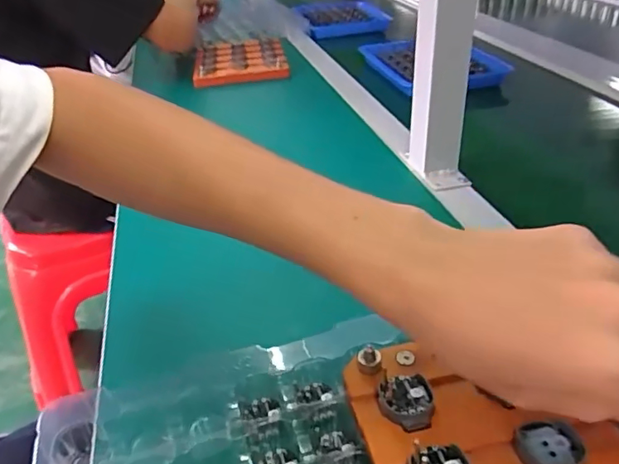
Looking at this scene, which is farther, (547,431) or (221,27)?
(221,27)

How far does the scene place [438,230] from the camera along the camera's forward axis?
230mm

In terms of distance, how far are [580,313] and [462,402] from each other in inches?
3.64

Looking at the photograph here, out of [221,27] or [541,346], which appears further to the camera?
[221,27]

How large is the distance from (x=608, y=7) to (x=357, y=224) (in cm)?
136.5

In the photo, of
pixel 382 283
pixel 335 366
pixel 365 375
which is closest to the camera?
pixel 382 283

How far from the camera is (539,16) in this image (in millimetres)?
1683

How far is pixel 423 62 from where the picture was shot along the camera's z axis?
1.575 m

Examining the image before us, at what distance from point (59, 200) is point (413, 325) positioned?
77.8 centimetres

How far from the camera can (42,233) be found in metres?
0.919

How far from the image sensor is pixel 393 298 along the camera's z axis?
0.709 ft

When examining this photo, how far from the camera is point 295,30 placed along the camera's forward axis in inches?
42.01

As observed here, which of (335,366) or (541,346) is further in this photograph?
(335,366)

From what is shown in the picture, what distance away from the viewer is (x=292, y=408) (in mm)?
306

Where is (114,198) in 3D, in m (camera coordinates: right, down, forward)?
(-0.109, -0.019, 0.290)

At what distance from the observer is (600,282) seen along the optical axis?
0.201 metres

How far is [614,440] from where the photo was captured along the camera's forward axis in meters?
0.244

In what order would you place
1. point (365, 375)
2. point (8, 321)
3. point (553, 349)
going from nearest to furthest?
1. point (553, 349)
2. point (365, 375)
3. point (8, 321)

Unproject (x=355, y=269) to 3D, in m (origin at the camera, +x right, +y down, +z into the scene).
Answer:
(0.019, 0.015, 0.218)

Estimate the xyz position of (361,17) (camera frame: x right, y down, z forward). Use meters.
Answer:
(0.113, -0.467, 1.139)

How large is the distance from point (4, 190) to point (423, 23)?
57.14 inches

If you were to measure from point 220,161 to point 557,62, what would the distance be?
3.058 feet
